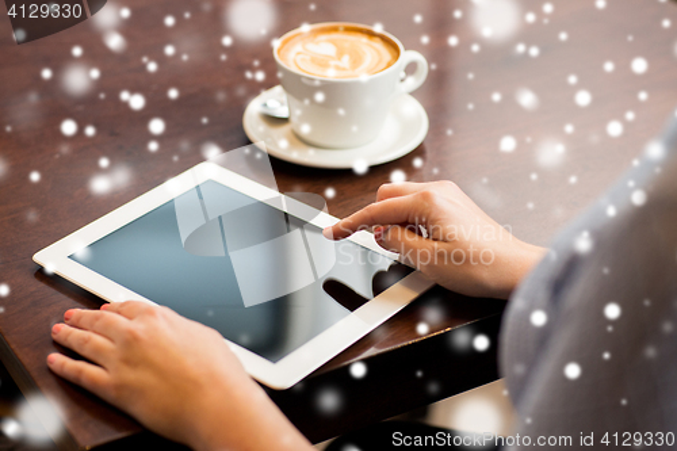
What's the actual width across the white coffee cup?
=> 108 mm
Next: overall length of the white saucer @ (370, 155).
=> 157 mm
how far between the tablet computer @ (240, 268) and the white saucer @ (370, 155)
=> 182 mm
